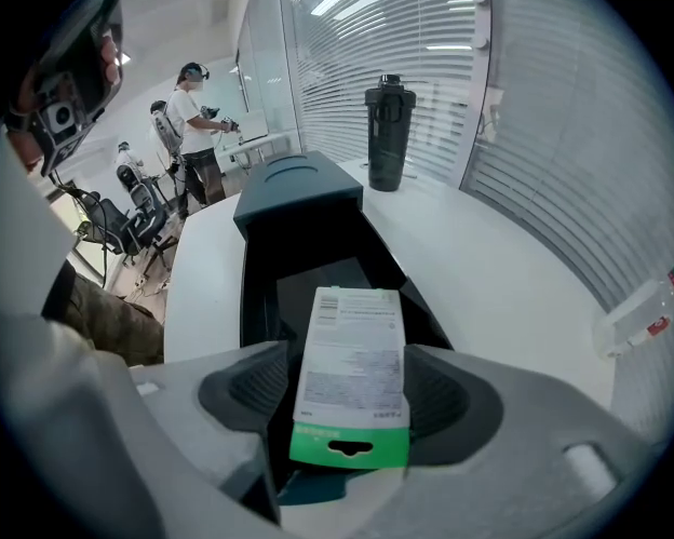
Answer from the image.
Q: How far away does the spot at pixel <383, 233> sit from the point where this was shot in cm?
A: Roughly 22.9 cm from the viewpoint.
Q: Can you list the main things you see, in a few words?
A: Flat package, open box, bottles, table, blinds, chairs, people
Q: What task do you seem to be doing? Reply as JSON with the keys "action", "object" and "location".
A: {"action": "moving an item into or out of a box", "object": "flat white and green package", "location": "open dark box on a white table"}
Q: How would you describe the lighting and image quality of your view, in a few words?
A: Brightly lit, fisheye distortion, dark corners, slightly soft
